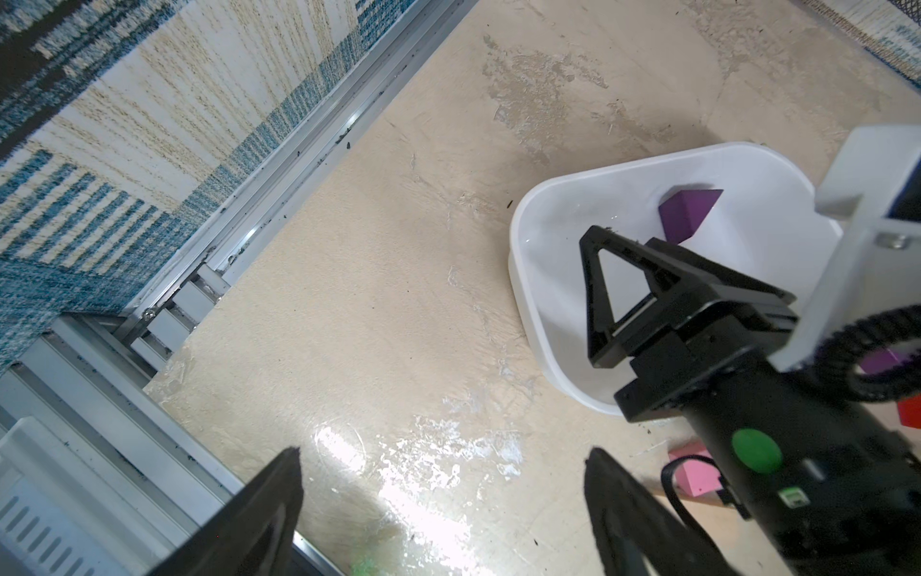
Robot, is the white plastic storage bin seen at (762, 233) under 800 mm from your finger tips? Yes or no?
Yes.
Estimate the camera's range to the pink block seen at (695, 476). (Unit: mm)
259
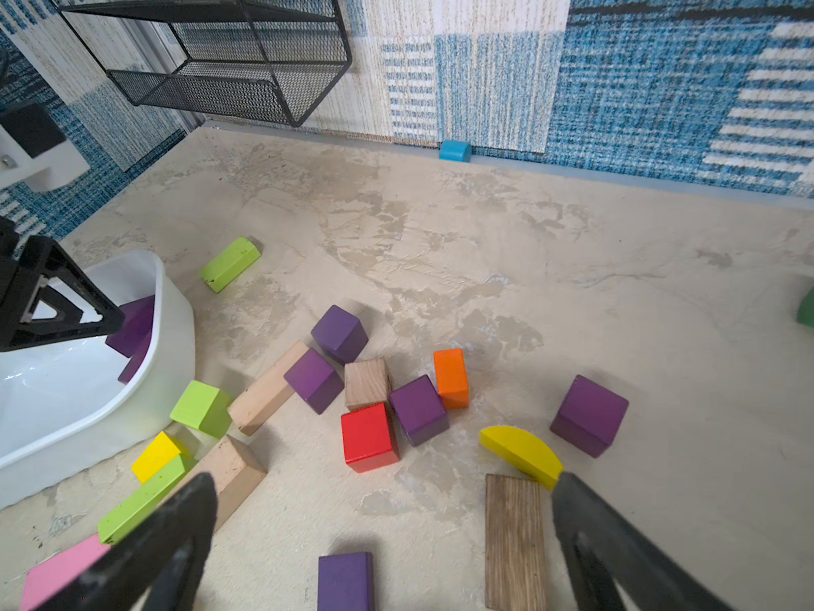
Robot, is the dark purple cube seen at (345, 582) under 290 mm from your finger tips? Yes or no?
Yes.
Estimate the camera's range to the red cube seen at (369, 442). (Unit: mm)
217
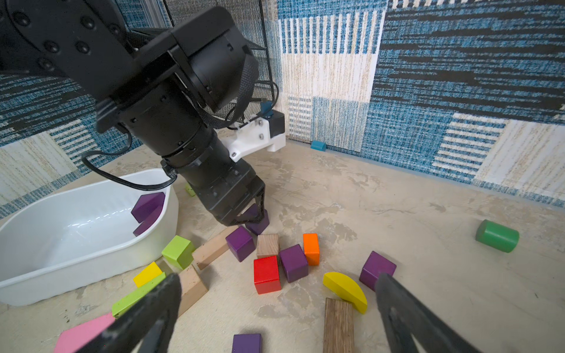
Robot, is the dark purple cube seen at (377, 265) under 95 mm from your finger tips? Yes or no?
No.
Estimate the camera's range to the red cube seen at (265, 266). (Unit: mm)
251
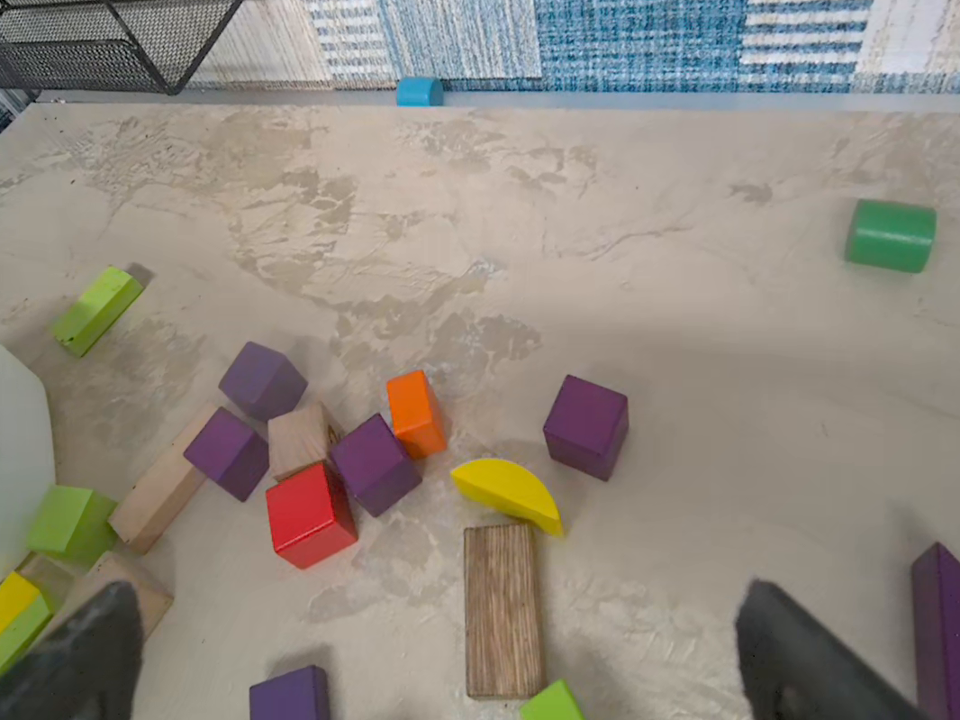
Robot, is the red cube seen at (303, 501) under 300 mm from your finger tips? Yes or no?
Yes.
Estimate the camera's range to the purple cube seen at (586, 426). (Unit: mm)
268
